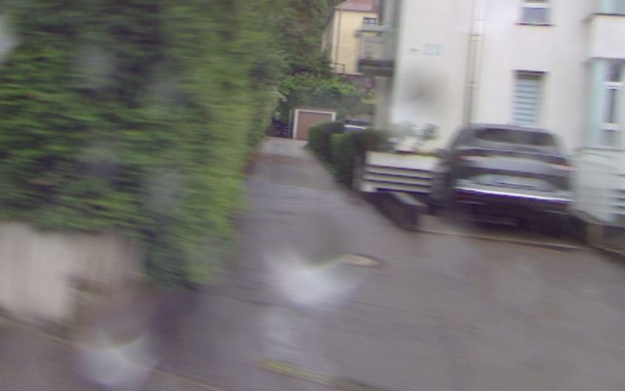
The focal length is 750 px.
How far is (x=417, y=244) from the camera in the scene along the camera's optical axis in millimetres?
10109

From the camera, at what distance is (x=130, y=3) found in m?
5.14

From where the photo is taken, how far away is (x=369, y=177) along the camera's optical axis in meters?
16.7

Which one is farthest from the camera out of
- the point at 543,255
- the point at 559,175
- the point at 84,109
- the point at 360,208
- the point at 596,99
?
the point at 596,99

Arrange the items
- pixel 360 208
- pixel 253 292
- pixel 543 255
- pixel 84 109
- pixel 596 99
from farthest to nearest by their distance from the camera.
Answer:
pixel 596 99, pixel 360 208, pixel 543 255, pixel 253 292, pixel 84 109

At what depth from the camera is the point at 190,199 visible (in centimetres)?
662

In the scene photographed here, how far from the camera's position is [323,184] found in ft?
63.7

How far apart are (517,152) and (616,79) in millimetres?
7335

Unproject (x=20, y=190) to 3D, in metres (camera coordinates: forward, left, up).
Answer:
(5.29, 2.15, 0.03)

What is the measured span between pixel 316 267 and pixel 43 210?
3.68 meters

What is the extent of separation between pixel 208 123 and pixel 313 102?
55491 millimetres

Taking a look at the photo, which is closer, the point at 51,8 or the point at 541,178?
the point at 51,8

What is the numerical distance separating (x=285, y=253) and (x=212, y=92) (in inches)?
108

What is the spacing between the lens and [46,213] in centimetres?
523

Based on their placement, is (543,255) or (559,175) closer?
(543,255)

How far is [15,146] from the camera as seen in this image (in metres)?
5.31

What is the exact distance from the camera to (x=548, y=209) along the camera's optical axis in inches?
446

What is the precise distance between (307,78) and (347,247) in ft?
195

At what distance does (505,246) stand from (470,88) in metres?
7.17

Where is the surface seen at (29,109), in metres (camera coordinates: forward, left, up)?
(5.29, 2.09, 0.61)

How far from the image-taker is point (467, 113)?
57.7 feet

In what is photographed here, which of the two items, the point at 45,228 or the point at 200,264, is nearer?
the point at 45,228

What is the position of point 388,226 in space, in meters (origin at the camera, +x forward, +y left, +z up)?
(11.33, -1.06, -0.43)
